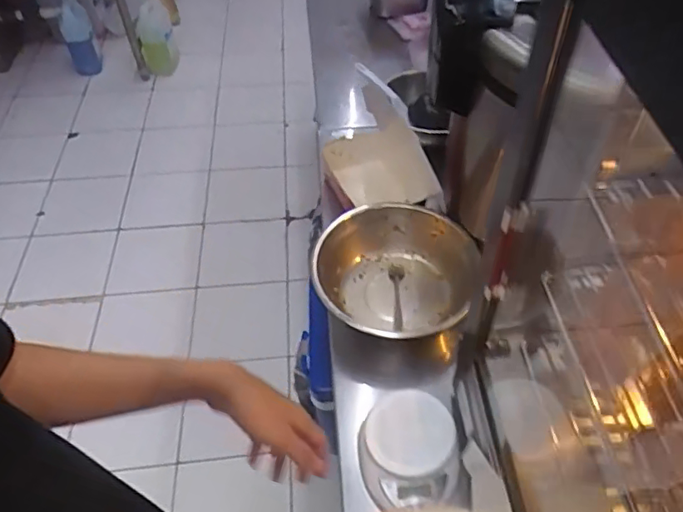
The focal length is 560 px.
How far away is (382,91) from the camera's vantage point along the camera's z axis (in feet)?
3.557

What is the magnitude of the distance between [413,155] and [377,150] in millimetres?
105

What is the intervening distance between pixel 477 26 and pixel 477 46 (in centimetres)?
2.3

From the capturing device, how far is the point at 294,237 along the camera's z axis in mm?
2152

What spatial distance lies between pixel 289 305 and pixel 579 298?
1544 mm

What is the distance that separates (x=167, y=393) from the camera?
540 millimetres

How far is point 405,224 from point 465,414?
33.4 centimetres

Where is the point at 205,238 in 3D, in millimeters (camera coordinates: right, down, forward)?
(-519, -68, 2225)

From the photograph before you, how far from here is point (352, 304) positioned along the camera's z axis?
0.847m

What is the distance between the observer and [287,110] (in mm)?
2864

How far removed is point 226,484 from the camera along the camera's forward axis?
4.831 feet

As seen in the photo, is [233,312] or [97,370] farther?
[233,312]

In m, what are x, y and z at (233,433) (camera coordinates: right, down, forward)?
(-0.286, 0.474, 1.525)

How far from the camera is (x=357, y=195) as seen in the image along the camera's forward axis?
111.0 centimetres

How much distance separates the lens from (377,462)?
655 mm

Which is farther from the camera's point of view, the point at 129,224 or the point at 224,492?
the point at 129,224

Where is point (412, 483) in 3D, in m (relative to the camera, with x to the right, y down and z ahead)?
(0.082, 0.262, 0.639)

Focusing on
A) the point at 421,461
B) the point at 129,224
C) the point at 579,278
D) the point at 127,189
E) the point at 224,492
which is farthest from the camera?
the point at 127,189

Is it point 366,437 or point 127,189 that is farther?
point 127,189

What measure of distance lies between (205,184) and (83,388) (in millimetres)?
1984

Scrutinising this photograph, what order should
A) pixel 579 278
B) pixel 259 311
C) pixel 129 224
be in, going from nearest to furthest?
1. pixel 579 278
2. pixel 259 311
3. pixel 129 224

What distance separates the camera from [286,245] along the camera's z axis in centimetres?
208.4

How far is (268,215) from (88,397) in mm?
1714
